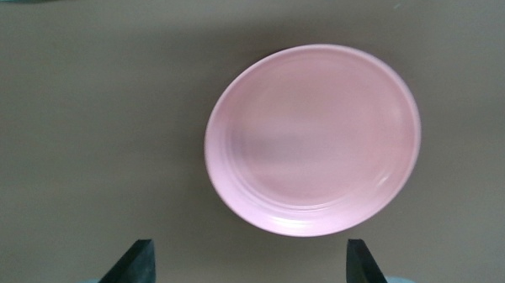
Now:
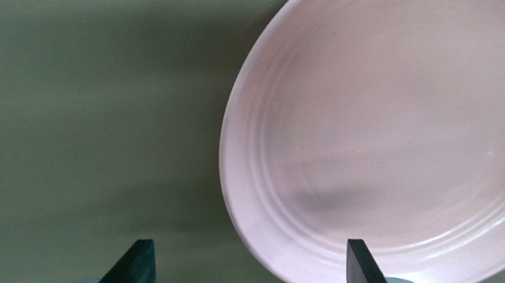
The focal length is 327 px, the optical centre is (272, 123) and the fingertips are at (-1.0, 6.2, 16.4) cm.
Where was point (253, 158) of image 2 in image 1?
[225, 153]
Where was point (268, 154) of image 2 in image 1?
[234, 151]
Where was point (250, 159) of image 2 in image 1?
[223, 153]
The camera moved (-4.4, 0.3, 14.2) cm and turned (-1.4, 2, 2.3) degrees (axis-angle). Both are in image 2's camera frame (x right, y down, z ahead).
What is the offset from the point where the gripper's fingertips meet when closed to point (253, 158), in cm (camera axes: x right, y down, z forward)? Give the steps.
Same point in image 1: (225, 153)
Lens distortion: small
Corrected for the turn = (225, 153) rotated by (1.4, -2, -2.3) degrees = (214, 147)
Parallax in x = 214 - 253 = -39 px
Pixels from centre = 214 - 272 = -58 px
Depth = (focal length * move right - pixels from centre * move ahead) / parallax = (327 * (-4.4) - (-58) * 14.2) / (-39) = (-1438.8 - (-823.6)) / (-39) = -615.2 / (-39) = 15.8 cm
Right of the camera = (x - centre x) * depth / focal length = (253 - 272) * 15.8 / 327 = -0.9 cm
Down from the camera = (y - centre y) * depth / focal length = (158 - 123) * 15.8 / 327 = 1.7 cm
Offset = (right, down, depth) - fingertips = (-0.9, 1.7, 15.8) - (-1.0, 6.2, 16.4) = (0.1, -4.5, -0.6) cm
Would closing now pinch that exact spot? no
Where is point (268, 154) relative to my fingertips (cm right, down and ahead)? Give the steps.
Same point in image 1: (234, 151)
Lens distortion: small
Corrected for the turn = (234, 151) rotated by (1.4, -2, -2.3) degrees = (223, 145)
Parallax in x = 223 - 268 = -45 px
Pixels from centre = 223 - 272 = -49 px
Depth = (focal length * move right - pixels from centre * move ahead) / parallax = (327 * (-4.4) - (-49) * 14.2) / (-45) = (-1438.8 - (-695.8)) / (-45) = -743 / (-45) = 16.5 cm
Right of the camera = (x - centre x) * depth / focal length = (268 - 272) * 16.5 / 327 = -0.2 cm
Down from the camera = (y - centre y) * depth / focal length = (154 - 123) * 16.5 / 327 = 1.6 cm
Offset = (right, down, depth) - fingertips = (-0.2, 1.6, 16.5) - (-1.0, 6.2, 16.4) = (0.8, -4.6, 0.1) cm
Would closing now pinch that exact spot? no
